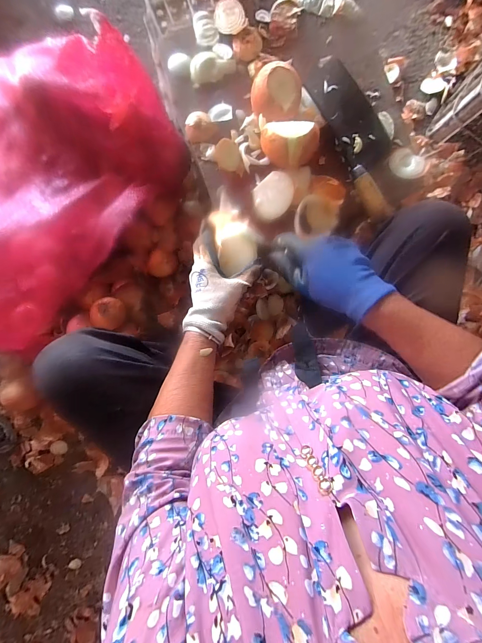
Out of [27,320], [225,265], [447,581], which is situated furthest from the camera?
[27,320]

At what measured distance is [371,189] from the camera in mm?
437

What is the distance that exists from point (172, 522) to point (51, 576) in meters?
0.849

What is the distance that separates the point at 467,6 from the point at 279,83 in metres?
0.736

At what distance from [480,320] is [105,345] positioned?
0.918m

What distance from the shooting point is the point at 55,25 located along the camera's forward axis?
70.2 cm

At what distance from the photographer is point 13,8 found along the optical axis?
704 millimetres

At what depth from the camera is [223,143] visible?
436 millimetres

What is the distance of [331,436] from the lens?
0.775ft

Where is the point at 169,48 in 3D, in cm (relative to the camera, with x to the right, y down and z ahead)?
(-11.6, -44.3, 44.8)

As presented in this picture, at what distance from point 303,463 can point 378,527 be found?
0.069 meters

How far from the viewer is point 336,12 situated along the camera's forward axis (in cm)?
45.4

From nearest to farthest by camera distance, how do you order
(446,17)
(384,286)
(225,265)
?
(384,286)
(225,265)
(446,17)

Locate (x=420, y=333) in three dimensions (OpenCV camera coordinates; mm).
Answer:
(194, 13, 300)

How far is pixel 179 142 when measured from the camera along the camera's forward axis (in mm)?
556

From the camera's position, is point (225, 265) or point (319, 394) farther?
point (225, 265)

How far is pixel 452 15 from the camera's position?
699mm

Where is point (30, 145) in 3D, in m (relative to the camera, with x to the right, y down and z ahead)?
(-0.394, -0.331, 0.519)

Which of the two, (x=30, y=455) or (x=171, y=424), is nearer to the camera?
(x=171, y=424)

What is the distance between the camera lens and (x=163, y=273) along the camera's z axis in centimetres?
66.7

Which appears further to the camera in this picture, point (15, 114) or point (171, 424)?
point (15, 114)

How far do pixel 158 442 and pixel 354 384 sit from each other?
0.718ft

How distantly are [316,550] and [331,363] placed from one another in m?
0.252
